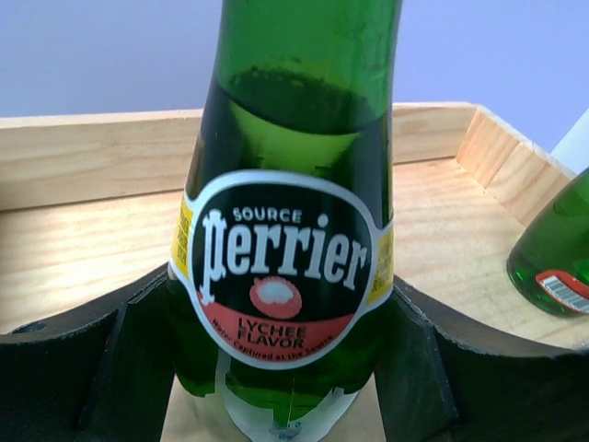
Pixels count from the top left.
(1) distance camera the green bottle @ [285, 230]
[a] 13.9 cm [b] 23.2 cm [c] 8.3 cm [d] 38.9 cm
Solution: [c] 8.3 cm
(2) how far the shelf @ [82, 157] from the green bottle @ [285, 230]
[a] 25.8 cm [b] 17.9 cm
Solution: [b] 17.9 cm
(3) Camera-to-shelf @ [82, 157] range?
[a] 36.0 cm [b] 20.9 cm
Solution: [b] 20.9 cm
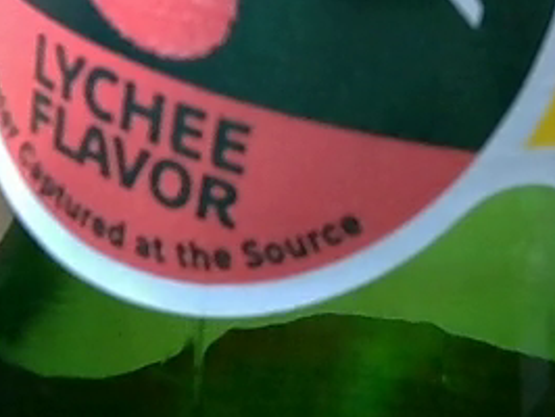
(4) distance camera the surface at [291, 82]
[a] 10.8 cm [b] 5.9 cm [c] 3.2 cm [d] 1.8 cm
Solution: [b] 5.9 cm
(5) how far the green Perrier bottle @ [316, 13] from the surface at [42, 267]
[a] 3.3 cm [b] 4.9 cm
Solution: [a] 3.3 cm
(6) Camera-to-green Perrier bottle @ [316, 13] range?
[a] 5.7 cm [b] 10.5 cm
Solution: [a] 5.7 cm
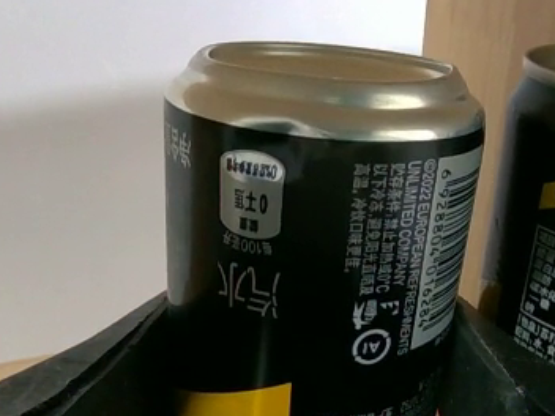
(7) distance camera the surface at [218, 107]
[a] 9.1 cm [b] 4.2 cm
Solution: [a] 9.1 cm
(8) how far the surface at [218, 107] from the surface at [358, 366]
[a] 4.7 cm [b] 2.5 cm
Solution: [a] 4.7 cm
(9) Camera-to-surface at [109, 215] range?
[a] 39.3 cm [b] 284.0 cm [c] 146.9 cm [d] 76.0 cm
Solution: [a] 39.3 cm
